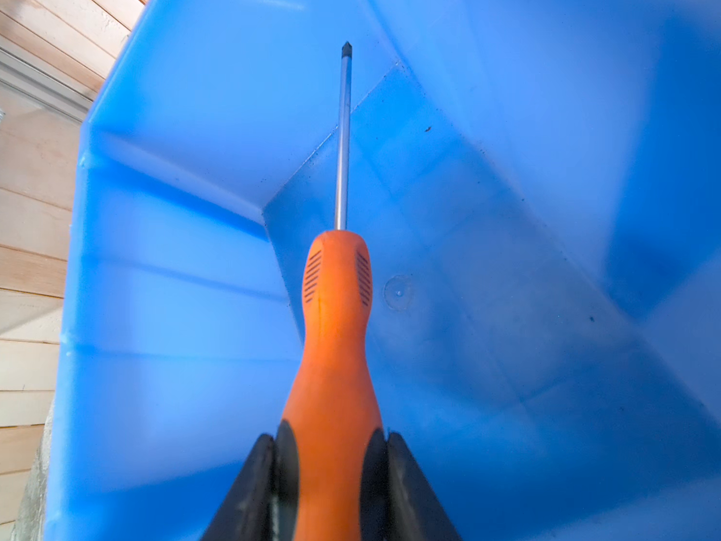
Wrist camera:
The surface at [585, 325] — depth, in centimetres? 11.7
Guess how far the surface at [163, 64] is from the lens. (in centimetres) 13.6
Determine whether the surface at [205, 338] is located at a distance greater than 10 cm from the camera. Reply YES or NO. YES
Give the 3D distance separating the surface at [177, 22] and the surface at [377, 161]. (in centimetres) 10.7
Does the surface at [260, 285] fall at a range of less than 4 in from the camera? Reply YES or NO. NO
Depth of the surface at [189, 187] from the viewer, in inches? 6.9
